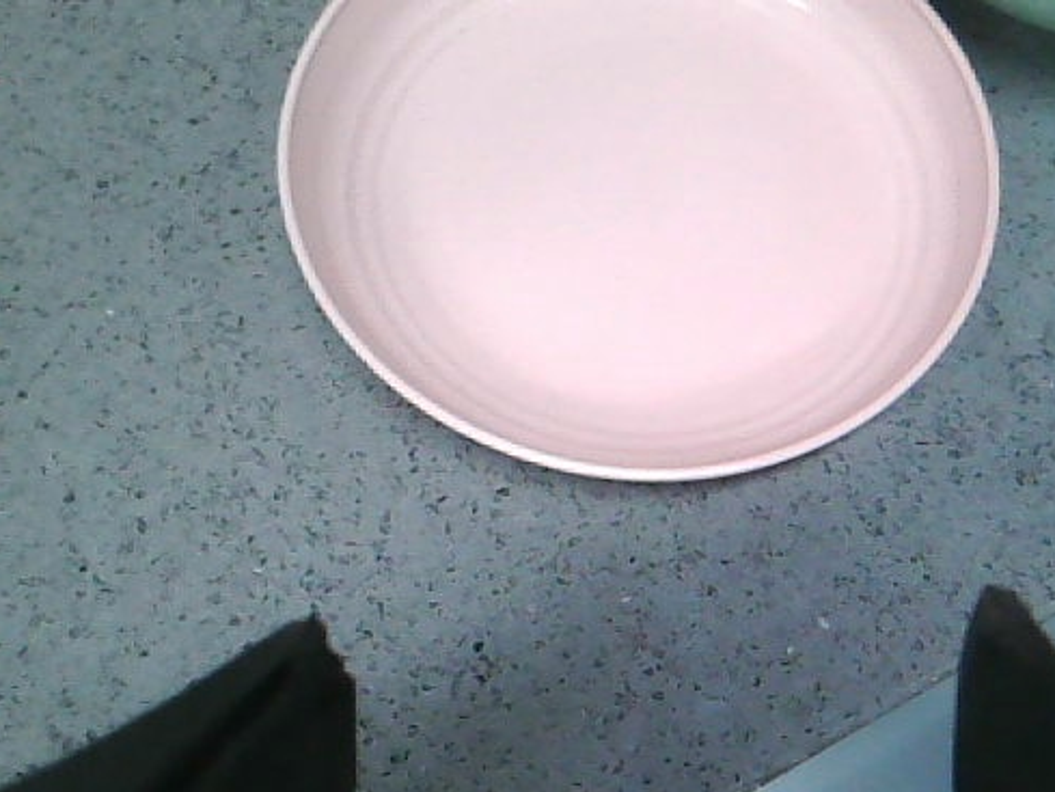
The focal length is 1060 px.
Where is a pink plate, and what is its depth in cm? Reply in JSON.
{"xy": [644, 238], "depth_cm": 31.2}
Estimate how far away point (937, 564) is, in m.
0.287
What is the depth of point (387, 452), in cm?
28.5
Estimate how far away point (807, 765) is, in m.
0.264
